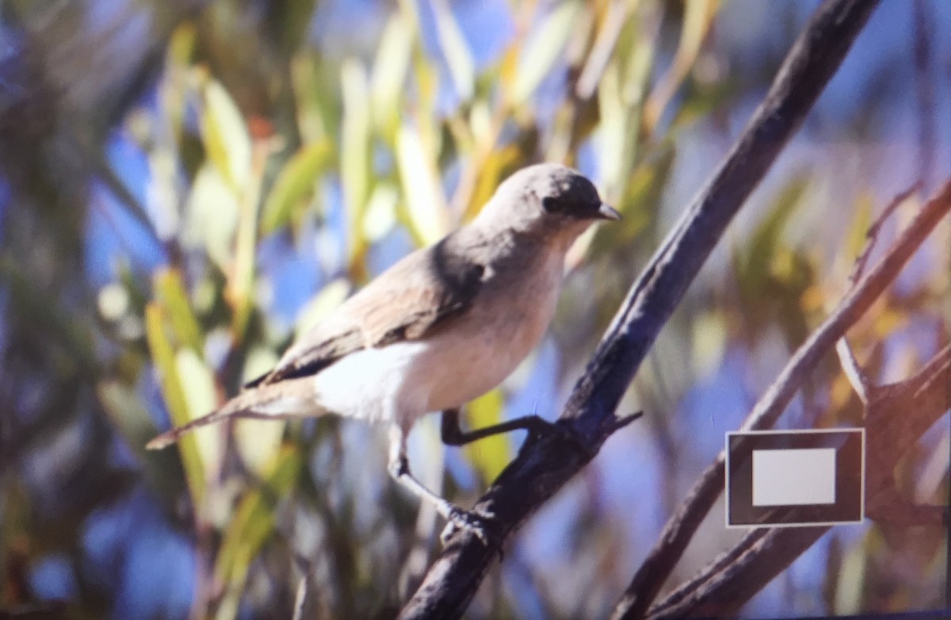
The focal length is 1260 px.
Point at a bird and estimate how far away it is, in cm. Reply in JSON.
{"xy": [436, 327], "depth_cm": 28.6}
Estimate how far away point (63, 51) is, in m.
0.287
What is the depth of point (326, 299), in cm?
29.7
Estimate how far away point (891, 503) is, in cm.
32.9
